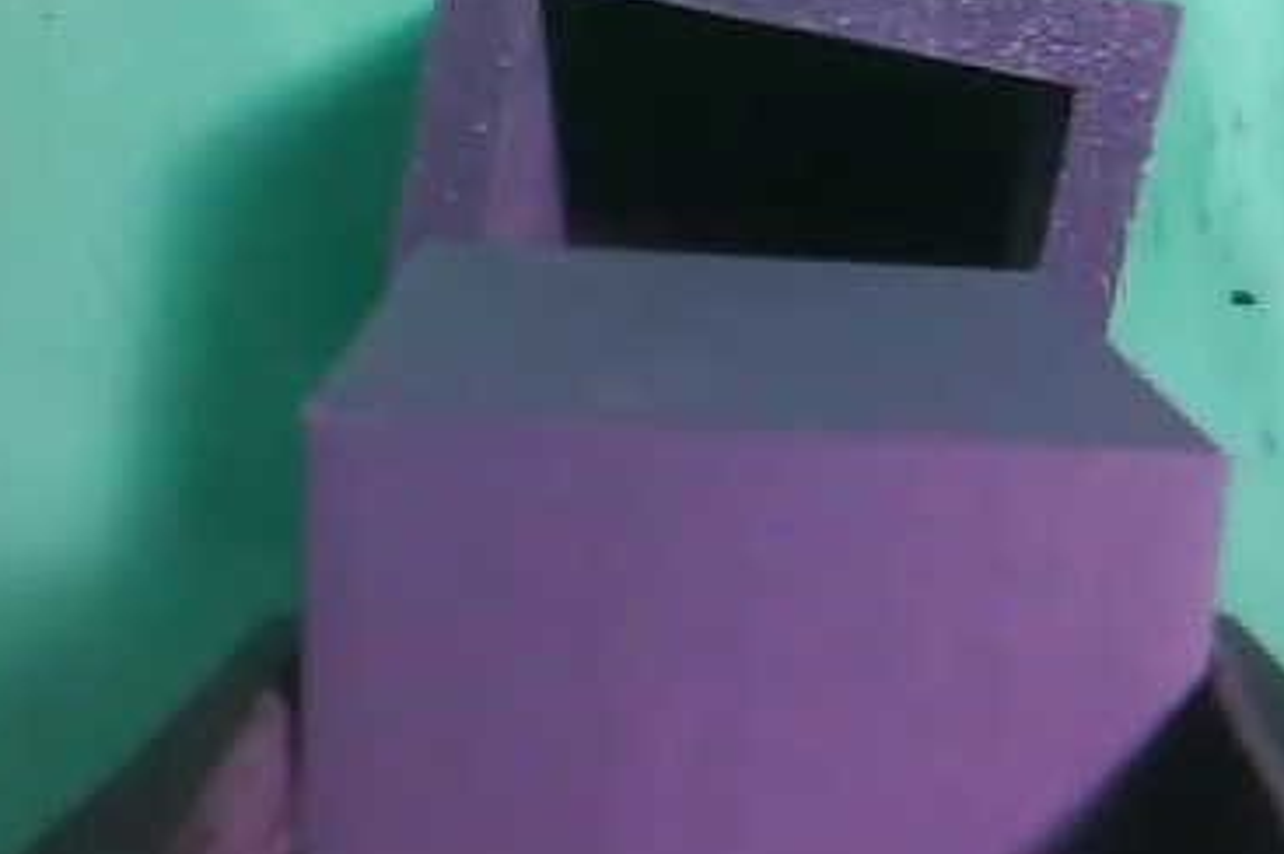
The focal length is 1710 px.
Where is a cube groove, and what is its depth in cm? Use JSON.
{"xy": [806, 141], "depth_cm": 25.6}
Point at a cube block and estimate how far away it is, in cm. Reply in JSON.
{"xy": [760, 740], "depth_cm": 10.2}
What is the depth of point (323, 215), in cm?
27.5
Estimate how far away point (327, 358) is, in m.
0.28
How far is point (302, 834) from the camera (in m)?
0.10
